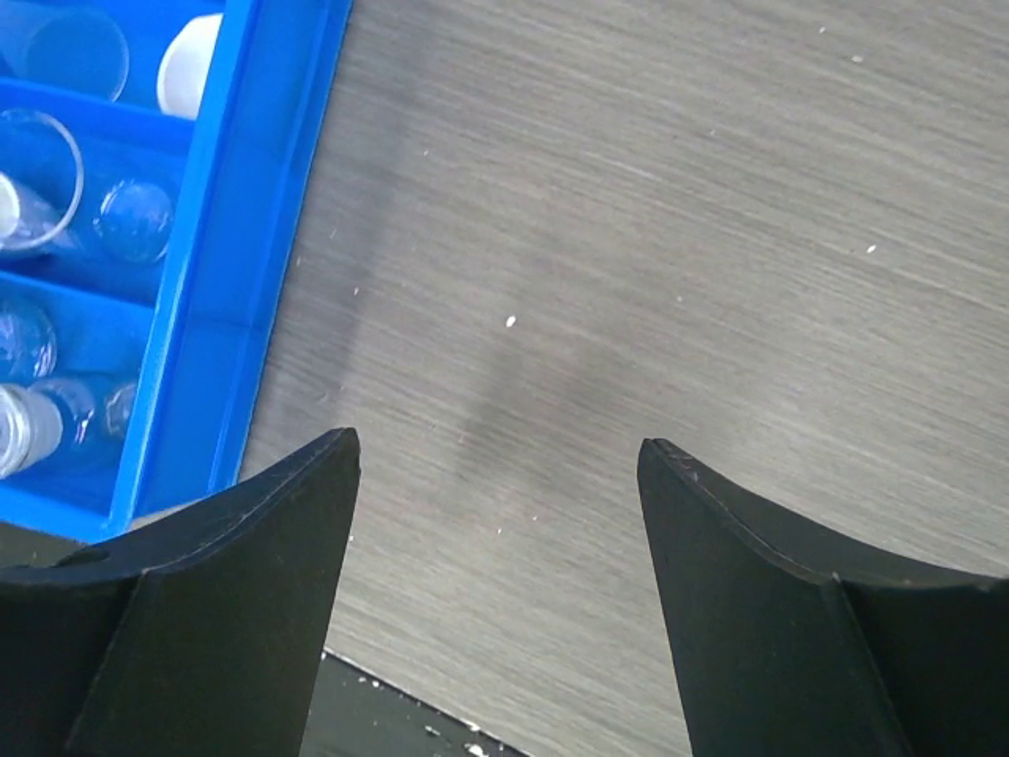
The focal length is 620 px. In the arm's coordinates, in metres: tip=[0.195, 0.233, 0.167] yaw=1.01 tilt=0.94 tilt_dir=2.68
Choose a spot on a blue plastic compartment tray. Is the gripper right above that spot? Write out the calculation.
Blue plastic compartment tray: at (186, 319)
Going straight down, the gripper lands at: (544, 434)
Offset right in the image ≈ -0.136 m
Offset up in the image ≈ 0.046 m
Image right, in the arm's axes = (cos(yaw), sin(yaw)) = (cos(1.01), sin(1.01)) = (0.532, 0.847)
Image up, in the arm's axes = (-sin(yaw), cos(yaw)) = (-0.847, 0.532)
Move = offset right × image right + offset up × image up = -0.136 × (0.532, 0.847) + 0.046 × (-0.847, 0.532) = (-0.111, -0.091) m
Goal = tip + move = (0.195, 0.233) + (-0.111, -0.091) = (0.084, 0.142) m
Distance to move = √((-0.111)² + (-0.091)²) = 0.144 m
Lined up (within 0.02 m)? 0.144 ≥ 0.02, so no
